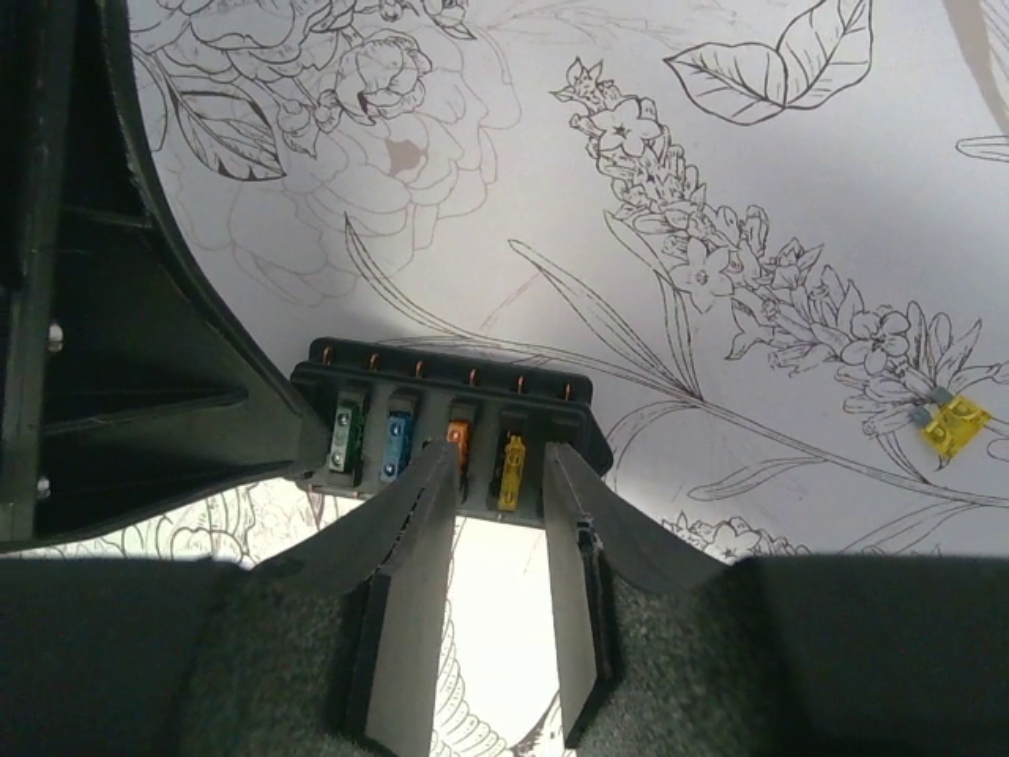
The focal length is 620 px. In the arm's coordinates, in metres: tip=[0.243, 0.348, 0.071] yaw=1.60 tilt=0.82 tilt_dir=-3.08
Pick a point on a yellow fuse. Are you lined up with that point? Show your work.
Yellow fuse: at (516, 450)
Where the gripper would land, going straight down: (495, 436)
Offset right in the image ≈ 0.006 m
Offset up in the image ≈ -0.004 m
Image right, in the arm's axes = (cos(yaw), sin(yaw)) = (cos(1.60), sin(1.60)) = (-0.029, 1.000)
Image up, in the arm's axes = (-sin(yaw), cos(yaw)) = (-1.000, -0.029)
Move = offset right * image right + offset up * image up = 0.006 * (-0.029, 1.000) + (-0.004) * (-1.000, -0.029) = (0.004, 0.006) m
New position = tip + move = (0.243, 0.348) + (0.004, 0.006) = (0.247, 0.354) m
Distance to move = sqrt(0.004^2 + 0.006^2) = 0.007 m
Lined up (within 0.02 m)? 0.007 < 0.02, so yes
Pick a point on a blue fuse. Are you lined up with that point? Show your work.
Blue fuse: at (401, 421)
Where the gripper would land, going straight down: (495, 436)
Offset right in the image ≈ -0.028 m
Offset up in the image ≈ 0.005 m
Image right, in the arm's axes = (cos(yaw), sin(yaw)) = (cos(1.60), sin(1.60)) = (-0.029, 1.000)
Image up, in the arm's axes = (-sin(yaw), cos(yaw)) = (-1.000, -0.029)
Move = offset right * image right + offset up * image up = -0.028 * (-0.029, 1.000) + 0.005 * (-1.000, -0.029) = (-0.004, -0.028) m
New position = tip + move = (0.243, 0.348) + (-0.004, -0.028) = (0.239, 0.320) m
Distance to move = sqrt((-0.004)^2 + (-0.028)^2) = 0.028 m
Lined up (within 0.02 m)? 0.028 >= 0.02, so no
